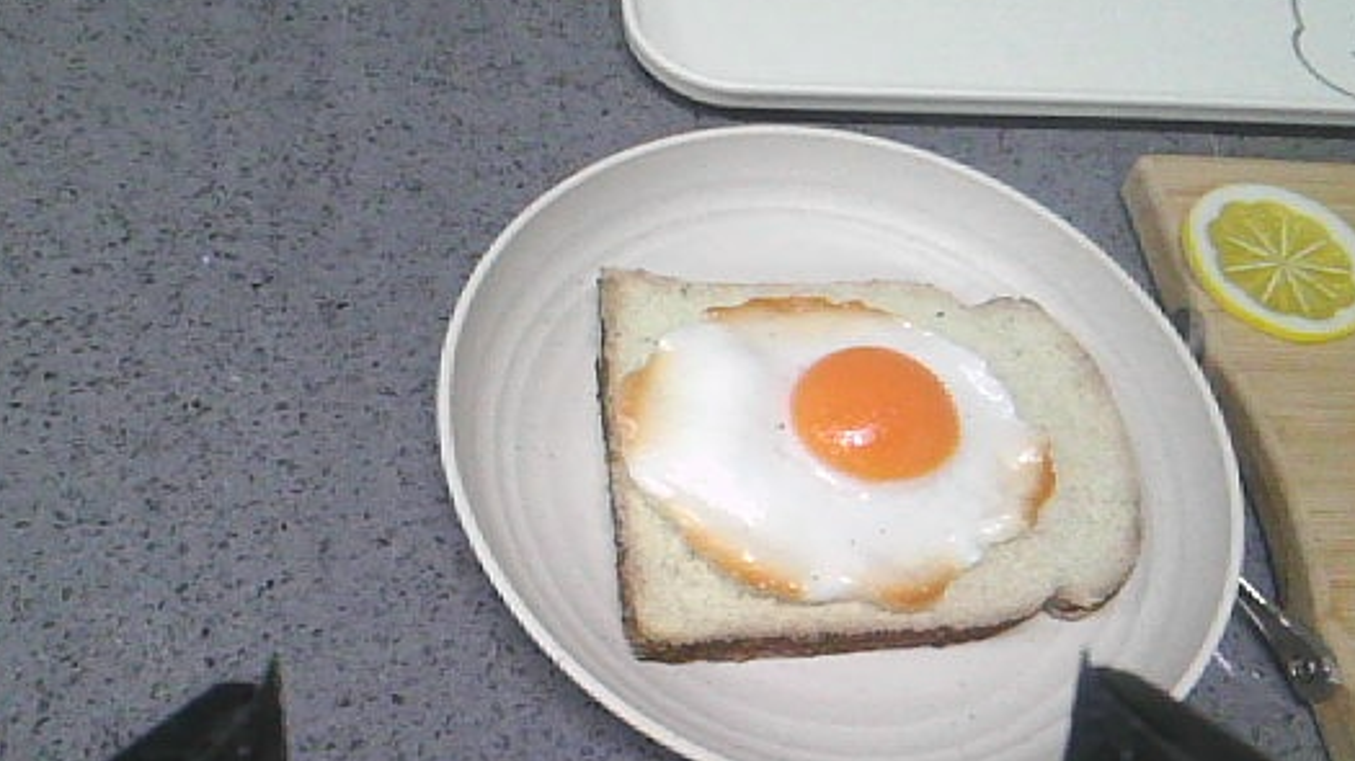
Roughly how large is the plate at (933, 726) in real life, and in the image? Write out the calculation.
True span ≈ 19.5 cm
Edge pixels: (467, 283), (1208, 653)
Span in the image = √((1208 - 467)² + (653 - 283)²) = 828 px
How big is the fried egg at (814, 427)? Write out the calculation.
True span ≈ 9.1 cm
Edge pixels: (709, 310), (952, 581)
Span in the image = √((952 - 709)² + (581 - 310)²) = 364 px
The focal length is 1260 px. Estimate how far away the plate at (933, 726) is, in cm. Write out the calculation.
Distance = focal length × true span / span in the image = 1260 × 19.5 / 828 = 29.7 cm
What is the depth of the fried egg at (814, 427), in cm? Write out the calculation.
Distance = focal length × true span / span in the image = 1260 × 9.1 / 364 = 31.5 cm
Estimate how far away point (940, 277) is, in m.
0.364
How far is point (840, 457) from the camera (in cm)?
30.2
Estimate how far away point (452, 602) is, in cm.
29.4
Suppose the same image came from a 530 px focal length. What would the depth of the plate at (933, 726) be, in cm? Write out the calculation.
Distance = focal length × true span / span in the image = 530 × 19.5 / 828 = 12.5 cm
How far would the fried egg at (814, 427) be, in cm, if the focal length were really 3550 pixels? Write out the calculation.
Distance = focal length × true span / span in the image = 3550 × 9.1 / 364 = 88.8 cm
